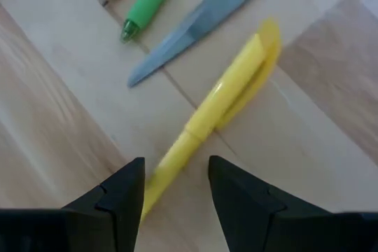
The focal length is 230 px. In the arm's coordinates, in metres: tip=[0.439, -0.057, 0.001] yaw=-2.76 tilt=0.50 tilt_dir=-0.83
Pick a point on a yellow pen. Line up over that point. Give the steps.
Yellow pen: pixel (225, 91)
Going straight down, the gripper lands at: (178, 167)
Offset right in the image ≈ 0.023 m
Offset up in the image ≈ 0.035 m
Image right, in the arm's axes = (cos(yaw), sin(yaw)) = (cos(-2.76), sin(-2.76)) = (-0.928, -0.372)
Image up, in the arm's axes = (-sin(yaw), cos(yaw)) = (0.372, -0.928)
Move = offset right × image right + offset up × image up = 0.023 × (-0.928, -0.372) + 0.035 × (0.372, -0.928) = (-0.008, -0.041) m
Target = tip + move = (0.439, -0.057) + (-0.008, -0.041) = (0.431, -0.098) m
Length of the move = √((-0.008)² + (-0.041)²) = 0.042 m
Lined up before the move (within 0.02 m)? 0.042 ≥ 0.02, so no
